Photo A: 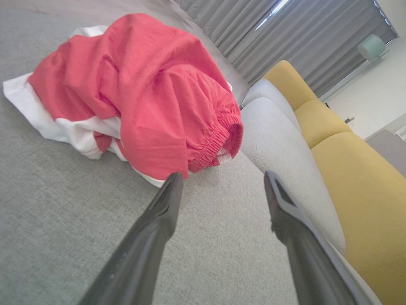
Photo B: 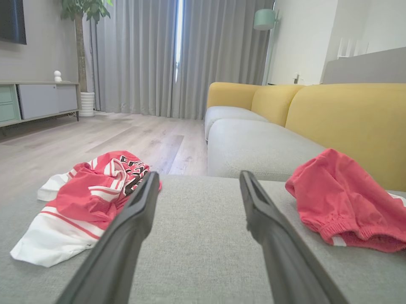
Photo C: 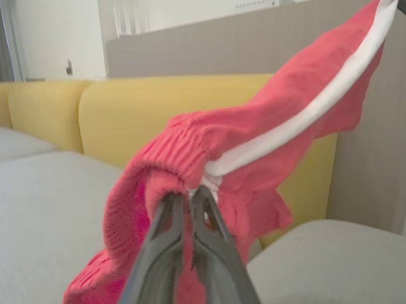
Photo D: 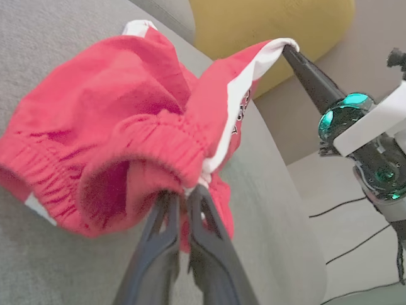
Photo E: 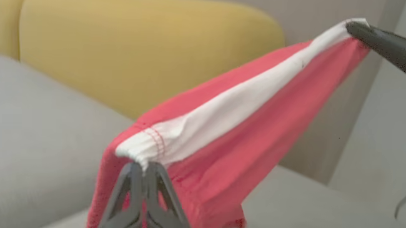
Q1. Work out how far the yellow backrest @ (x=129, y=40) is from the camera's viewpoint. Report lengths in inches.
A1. 35.3 inches

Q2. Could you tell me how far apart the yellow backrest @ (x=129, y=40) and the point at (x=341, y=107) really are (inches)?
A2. 23.9 inches

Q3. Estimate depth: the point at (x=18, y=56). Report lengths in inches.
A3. 54.7 inches

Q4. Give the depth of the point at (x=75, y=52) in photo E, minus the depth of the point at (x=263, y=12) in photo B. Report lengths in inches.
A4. -73.6 inches

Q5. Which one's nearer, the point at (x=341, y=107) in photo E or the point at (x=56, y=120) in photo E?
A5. the point at (x=56, y=120) in photo E

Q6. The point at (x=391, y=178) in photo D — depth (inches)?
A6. 12.6 inches

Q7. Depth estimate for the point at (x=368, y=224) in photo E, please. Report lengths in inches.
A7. 21.4 inches

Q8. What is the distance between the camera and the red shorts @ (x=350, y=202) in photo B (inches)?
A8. 11.9 inches

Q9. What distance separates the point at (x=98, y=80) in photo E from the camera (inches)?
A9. 39.3 inches

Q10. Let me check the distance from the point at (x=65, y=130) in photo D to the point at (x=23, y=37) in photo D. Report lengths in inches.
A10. 4.2 inches

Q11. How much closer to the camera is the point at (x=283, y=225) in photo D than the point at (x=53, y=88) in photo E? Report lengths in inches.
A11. 16.7 inches

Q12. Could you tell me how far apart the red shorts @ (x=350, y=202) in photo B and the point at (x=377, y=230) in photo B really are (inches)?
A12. 1.9 inches

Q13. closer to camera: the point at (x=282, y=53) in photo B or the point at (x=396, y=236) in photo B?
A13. the point at (x=396, y=236) in photo B

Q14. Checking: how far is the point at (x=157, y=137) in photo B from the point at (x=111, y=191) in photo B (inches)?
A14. 82.6 inches

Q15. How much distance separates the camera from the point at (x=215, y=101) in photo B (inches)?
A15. 115.4 inches

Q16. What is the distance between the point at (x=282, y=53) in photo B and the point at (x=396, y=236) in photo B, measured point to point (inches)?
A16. 120.5 inches

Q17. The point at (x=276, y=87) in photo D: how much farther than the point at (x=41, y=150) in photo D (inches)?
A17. 32.6 inches

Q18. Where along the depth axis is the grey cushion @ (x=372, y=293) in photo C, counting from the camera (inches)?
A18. 16.9 inches

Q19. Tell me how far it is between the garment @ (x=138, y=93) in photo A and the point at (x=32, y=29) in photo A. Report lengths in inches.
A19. 7.9 inches

